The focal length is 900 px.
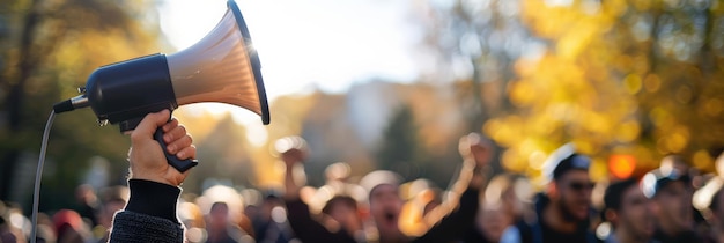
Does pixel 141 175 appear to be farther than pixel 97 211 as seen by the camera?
No

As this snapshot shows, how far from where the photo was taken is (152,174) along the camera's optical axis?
202 cm

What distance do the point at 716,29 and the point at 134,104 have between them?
12704mm

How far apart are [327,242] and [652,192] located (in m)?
2.20

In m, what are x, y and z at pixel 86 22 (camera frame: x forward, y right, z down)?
(16.64, -5.10, -1.83)

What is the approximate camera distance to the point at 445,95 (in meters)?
34.9

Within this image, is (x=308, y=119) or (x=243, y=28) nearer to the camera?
(x=243, y=28)

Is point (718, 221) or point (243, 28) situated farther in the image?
point (718, 221)

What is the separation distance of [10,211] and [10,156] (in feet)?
44.1

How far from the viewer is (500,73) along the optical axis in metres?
28.2

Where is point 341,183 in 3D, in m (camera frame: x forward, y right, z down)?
(7.31, -0.16, 0.50)

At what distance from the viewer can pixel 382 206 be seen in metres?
5.36

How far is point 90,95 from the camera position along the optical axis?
86.0 inches

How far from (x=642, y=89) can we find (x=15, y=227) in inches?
448

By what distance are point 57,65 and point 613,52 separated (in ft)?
33.1

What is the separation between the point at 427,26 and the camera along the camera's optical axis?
2889cm

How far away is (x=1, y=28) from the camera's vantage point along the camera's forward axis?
1662 centimetres

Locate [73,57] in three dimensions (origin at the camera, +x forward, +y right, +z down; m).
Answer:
(17.11, -5.49, -1.22)

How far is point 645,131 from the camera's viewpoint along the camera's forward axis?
14672 millimetres

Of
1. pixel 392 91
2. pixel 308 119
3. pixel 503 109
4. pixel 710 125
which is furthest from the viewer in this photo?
pixel 392 91

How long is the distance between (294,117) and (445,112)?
2122 centimetres

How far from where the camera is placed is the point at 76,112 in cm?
1848

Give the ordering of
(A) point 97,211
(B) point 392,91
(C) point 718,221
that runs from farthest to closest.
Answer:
(B) point 392,91, (A) point 97,211, (C) point 718,221
